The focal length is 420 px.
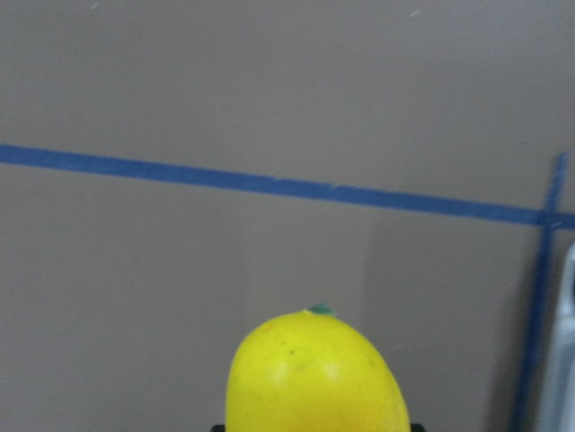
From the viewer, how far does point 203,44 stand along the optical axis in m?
0.23

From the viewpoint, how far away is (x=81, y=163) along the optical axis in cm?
22.4

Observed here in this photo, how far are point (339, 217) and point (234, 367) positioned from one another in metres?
0.11

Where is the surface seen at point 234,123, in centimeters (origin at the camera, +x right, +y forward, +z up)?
(-2.9, 22.8, 5.2)

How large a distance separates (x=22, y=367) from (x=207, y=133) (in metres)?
0.16

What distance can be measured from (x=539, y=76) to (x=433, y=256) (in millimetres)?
120

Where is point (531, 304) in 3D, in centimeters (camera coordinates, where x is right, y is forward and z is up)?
(14.2, 24.4, -5.0)

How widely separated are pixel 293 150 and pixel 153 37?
0.10 m

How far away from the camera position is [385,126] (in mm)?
234

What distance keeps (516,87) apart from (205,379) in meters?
0.24

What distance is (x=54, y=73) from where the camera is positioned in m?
0.22

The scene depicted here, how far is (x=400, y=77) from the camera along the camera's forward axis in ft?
0.77

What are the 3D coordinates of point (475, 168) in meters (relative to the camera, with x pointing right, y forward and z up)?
(0.107, 0.239, 0.028)

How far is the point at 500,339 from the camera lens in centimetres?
24.3

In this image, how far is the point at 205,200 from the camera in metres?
0.23

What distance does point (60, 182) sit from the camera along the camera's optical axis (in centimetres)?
22.4

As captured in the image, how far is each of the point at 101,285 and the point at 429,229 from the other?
0.18 m

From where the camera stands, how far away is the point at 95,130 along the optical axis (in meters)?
0.22
